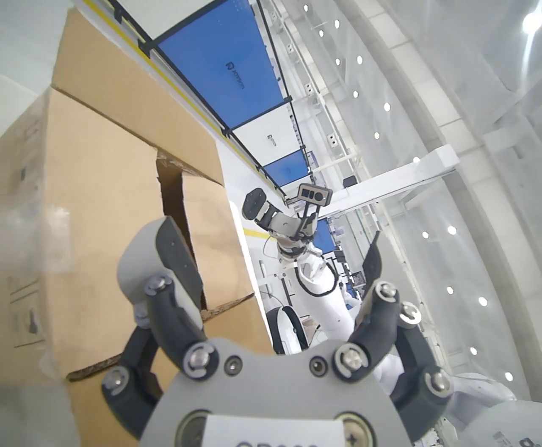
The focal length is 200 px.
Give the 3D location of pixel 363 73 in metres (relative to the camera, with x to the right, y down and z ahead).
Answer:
(2.261, -3.945, 5.105)

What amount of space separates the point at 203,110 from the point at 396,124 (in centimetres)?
467.7

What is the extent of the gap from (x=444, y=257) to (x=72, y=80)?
7101mm

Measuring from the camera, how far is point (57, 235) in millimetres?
133

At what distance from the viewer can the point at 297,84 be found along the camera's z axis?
5428 mm

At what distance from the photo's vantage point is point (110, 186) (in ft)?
0.59

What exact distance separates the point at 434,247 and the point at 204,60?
22.135ft

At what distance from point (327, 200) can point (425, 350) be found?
345 millimetres

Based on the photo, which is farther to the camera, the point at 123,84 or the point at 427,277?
the point at 427,277

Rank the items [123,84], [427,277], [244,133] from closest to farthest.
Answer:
[123,84] → [244,133] → [427,277]

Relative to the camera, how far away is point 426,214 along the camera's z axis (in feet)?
18.09

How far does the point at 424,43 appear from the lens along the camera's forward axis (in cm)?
394.6

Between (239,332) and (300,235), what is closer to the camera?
(239,332)

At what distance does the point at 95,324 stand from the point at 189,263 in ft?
0.35

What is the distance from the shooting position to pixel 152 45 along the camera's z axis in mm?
1754

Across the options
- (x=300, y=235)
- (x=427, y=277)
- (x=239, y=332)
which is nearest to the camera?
(x=239, y=332)

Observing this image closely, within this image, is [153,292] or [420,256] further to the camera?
[420,256]

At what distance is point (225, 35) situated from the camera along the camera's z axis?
6.182ft

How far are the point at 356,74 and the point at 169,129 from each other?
22.389 feet

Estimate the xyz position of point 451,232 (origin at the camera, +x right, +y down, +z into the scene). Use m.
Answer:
(4.375, 0.231, 4.870)

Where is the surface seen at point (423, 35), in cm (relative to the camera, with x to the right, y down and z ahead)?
(313.8, -403.9, 389.1)

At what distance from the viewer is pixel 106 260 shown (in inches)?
6.30

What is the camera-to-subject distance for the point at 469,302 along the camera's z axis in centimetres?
485.4
